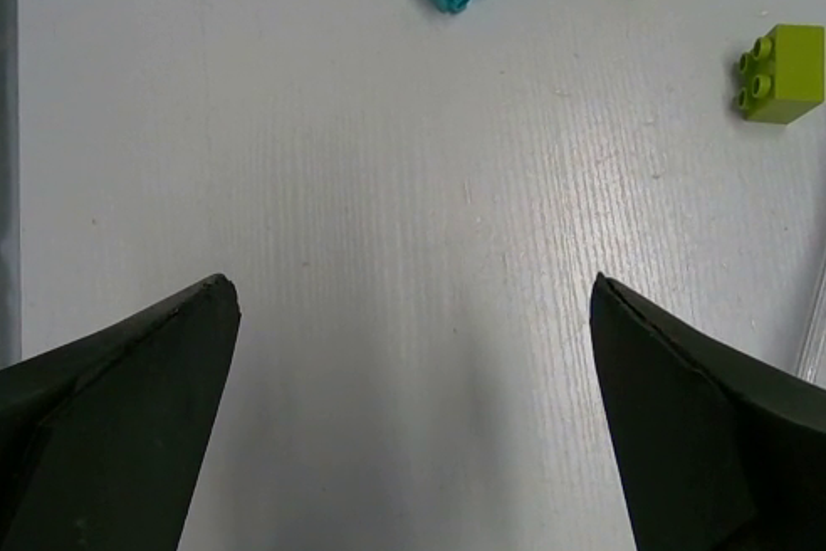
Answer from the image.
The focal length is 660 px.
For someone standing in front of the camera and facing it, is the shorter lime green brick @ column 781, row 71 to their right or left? left
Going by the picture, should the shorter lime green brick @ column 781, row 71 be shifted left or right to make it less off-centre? left
